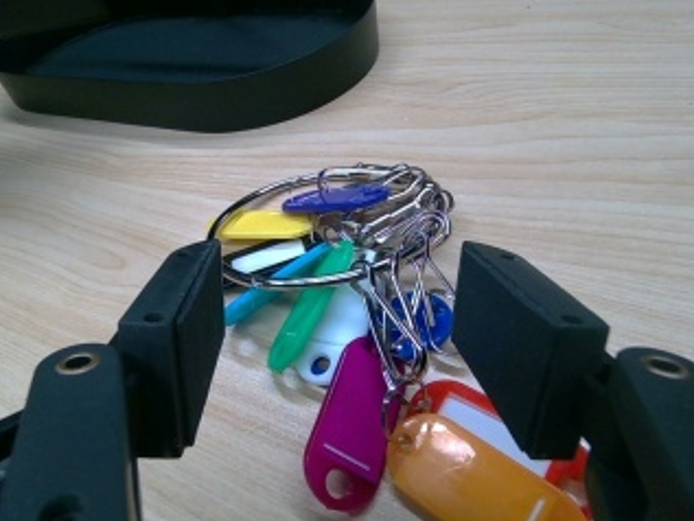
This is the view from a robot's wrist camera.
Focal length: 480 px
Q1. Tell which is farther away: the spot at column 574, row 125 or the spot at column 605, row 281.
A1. The spot at column 574, row 125.

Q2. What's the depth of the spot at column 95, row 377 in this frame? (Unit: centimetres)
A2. Approximately 6.1 centimeters.

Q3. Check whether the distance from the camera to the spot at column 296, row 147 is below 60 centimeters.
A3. Yes.

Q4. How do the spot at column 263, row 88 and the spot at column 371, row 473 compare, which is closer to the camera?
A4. The spot at column 371, row 473.

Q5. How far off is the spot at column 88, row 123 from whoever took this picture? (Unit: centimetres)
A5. Approximately 28.5 centimeters.

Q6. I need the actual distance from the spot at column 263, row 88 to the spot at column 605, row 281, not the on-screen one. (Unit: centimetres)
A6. Approximately 17.1 centimeters.

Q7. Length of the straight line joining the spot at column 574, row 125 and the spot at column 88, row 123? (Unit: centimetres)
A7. Approximately 27.1 centimeters.

